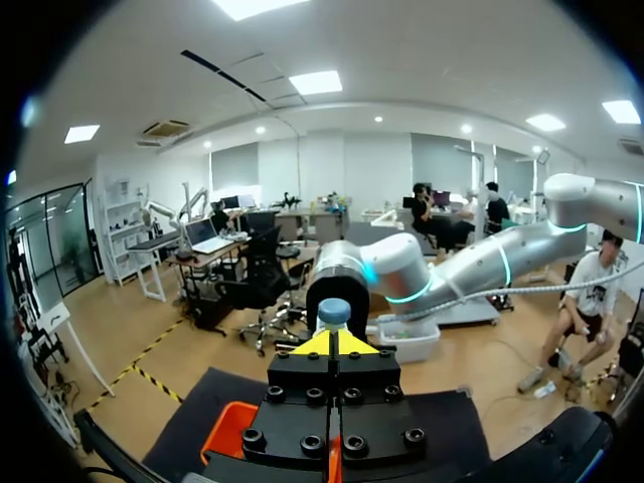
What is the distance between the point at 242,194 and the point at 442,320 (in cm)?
535.9

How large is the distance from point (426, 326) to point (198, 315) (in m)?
2.152

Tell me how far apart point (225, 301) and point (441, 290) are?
1487 millimetres

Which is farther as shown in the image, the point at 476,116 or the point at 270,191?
the point at 270,191

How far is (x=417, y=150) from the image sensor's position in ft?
14.247

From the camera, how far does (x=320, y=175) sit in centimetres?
463.7

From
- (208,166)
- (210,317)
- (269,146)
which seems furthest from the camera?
(208,166)

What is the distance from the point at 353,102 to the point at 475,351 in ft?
11.680

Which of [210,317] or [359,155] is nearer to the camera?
[210,317]

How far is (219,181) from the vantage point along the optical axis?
517.6 centimetres

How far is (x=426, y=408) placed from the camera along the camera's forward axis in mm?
348

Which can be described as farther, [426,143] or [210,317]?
[426,143]

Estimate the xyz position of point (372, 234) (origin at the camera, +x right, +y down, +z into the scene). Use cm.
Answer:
(36.9, -15.2, 192.2)

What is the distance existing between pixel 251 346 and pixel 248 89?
9.682ft

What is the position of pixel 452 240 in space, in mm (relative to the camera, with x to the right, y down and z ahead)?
(2310, -205, 3658)

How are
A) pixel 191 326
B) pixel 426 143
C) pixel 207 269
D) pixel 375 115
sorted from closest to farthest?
1. pixel 191 326
2. pixel 207 269
3. pixel 375 115
4. pixel 426 143

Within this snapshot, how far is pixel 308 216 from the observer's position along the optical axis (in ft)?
12.867

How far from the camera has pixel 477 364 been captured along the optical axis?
1.188m

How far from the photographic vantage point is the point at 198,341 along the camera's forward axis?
5.050ft

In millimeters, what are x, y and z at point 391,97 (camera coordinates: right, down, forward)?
(903, -2342, 2525)

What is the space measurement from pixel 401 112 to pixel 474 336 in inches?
134.42

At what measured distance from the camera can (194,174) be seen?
4686 mm

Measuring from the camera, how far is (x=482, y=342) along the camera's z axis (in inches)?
54.97
